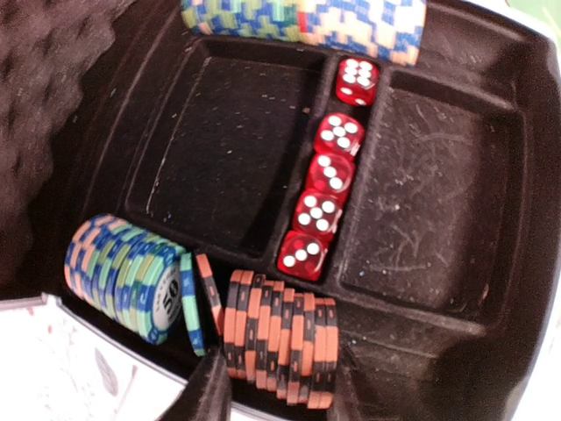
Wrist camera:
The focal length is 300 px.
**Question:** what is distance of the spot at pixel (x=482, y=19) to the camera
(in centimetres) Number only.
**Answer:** 10.4

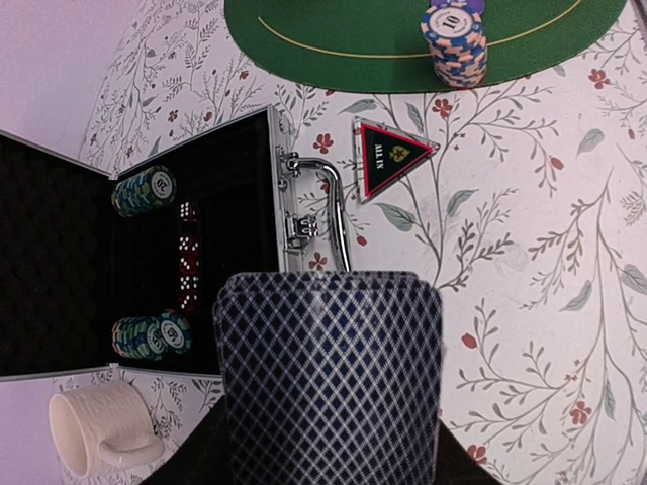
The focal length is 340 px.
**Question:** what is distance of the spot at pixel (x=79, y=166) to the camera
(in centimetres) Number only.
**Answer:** 28.1

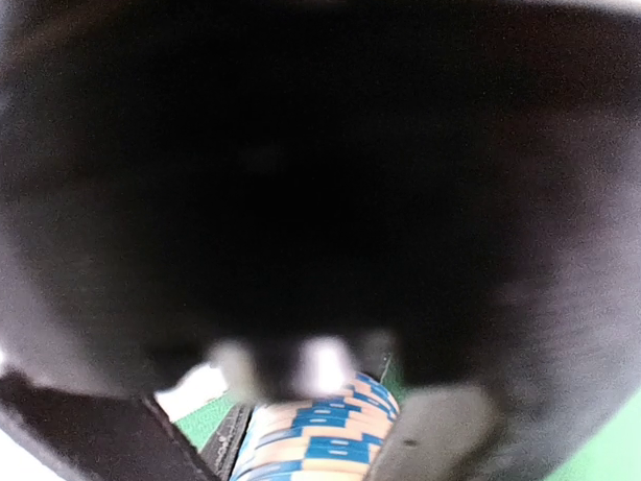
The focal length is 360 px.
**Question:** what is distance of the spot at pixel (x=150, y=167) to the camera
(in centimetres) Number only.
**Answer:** 3.3

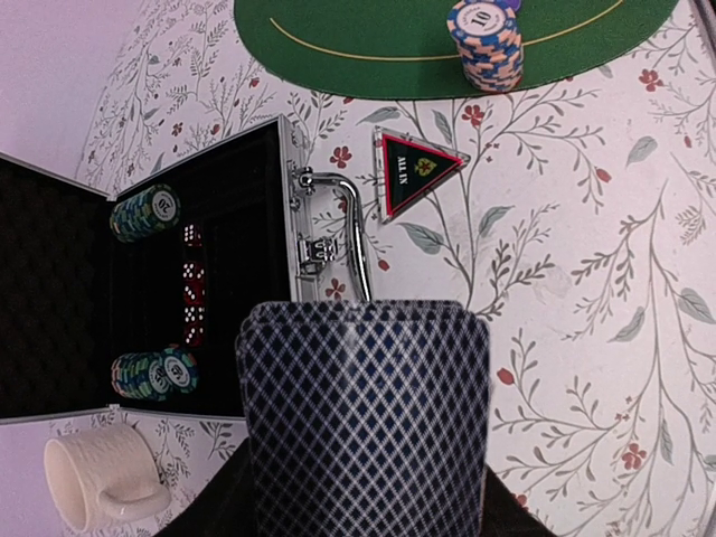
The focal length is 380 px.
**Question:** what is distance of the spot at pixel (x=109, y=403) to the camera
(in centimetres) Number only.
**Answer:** 27.4

